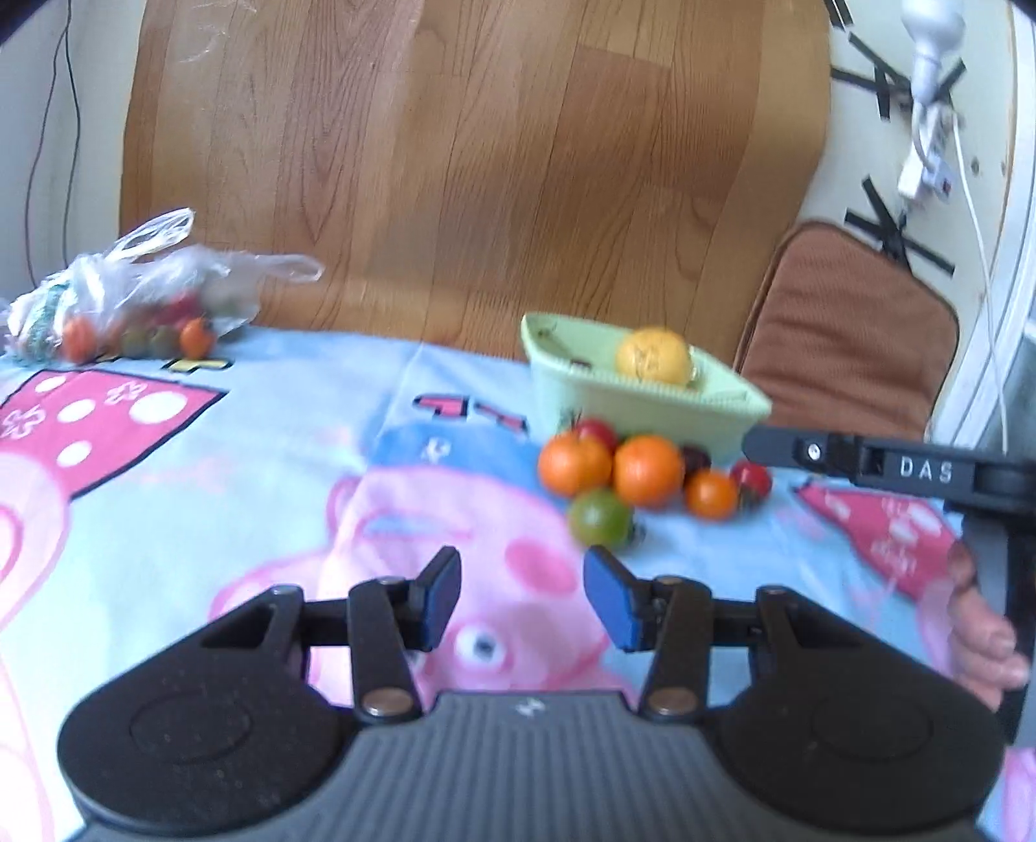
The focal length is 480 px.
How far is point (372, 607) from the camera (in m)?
0.086
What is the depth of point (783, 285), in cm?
44.6
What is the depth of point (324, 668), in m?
0.134
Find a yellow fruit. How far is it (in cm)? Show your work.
Pixel: (653, 358)
Edges: (616, 348), (692, 362)
Size in pixels = sqrt((692 - 616)^2 + (362 - 348)^2) = 77 px
Real size: about 6.4 cm
Depth = focal length * real size / size in pixels = 480 * 6.4 / 77 = 39.9 cm
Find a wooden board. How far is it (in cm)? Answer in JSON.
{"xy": [467, 162], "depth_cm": 38.3}
